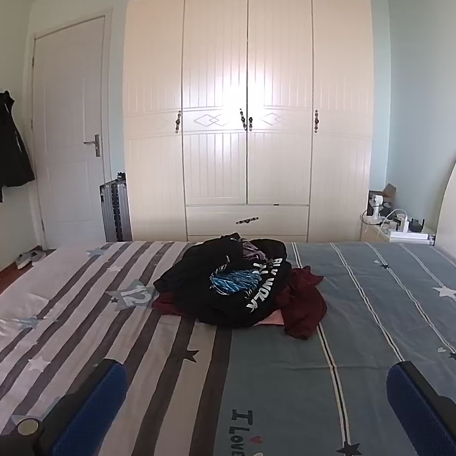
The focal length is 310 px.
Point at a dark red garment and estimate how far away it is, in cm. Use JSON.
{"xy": [300, 301], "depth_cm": 86.8}
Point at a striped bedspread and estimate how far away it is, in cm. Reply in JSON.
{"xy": [258, 450], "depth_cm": 47.2}
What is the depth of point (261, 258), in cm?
87.1
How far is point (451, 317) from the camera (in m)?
0.813
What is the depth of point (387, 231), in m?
1.545
